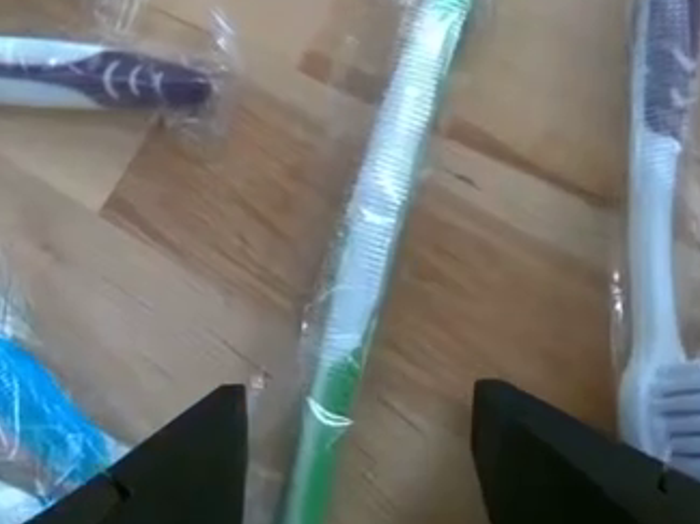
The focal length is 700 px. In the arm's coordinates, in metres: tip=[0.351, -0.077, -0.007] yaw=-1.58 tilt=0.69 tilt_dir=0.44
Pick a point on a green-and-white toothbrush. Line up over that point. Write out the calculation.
Green-and-white toothbrush: at (362, 266)
Spot straight below the gripper: (386, 409)
Gap right in the image ≈ -0.002 m
Gap up in the image ≈ 0.024 m
Image right, in the arm's axes = (cos(yaw), sin(yaw)) = (cos(-1.58), sin(-1.58)) = (-0.009, -1.000)
Image up, in the arm's axes = (-sin(yaw), cos(yaw)) = (1.000, -0.009)
Move = gap right · image right + gap up · image up = -0.002 · (-0.009, -1.000) + 0.024 · (1.000, -0.009) = (0.024, 0.002) m
Goal = tip + move = (0.351, -0.077) + (0.024, 0.002) = (0.375, -0.075) m
Length of the move = √(0.024² + 0.002²) = 0.024 m
Lined up already (within 0.02 m)? 0.024 ≥ 0.02, so no
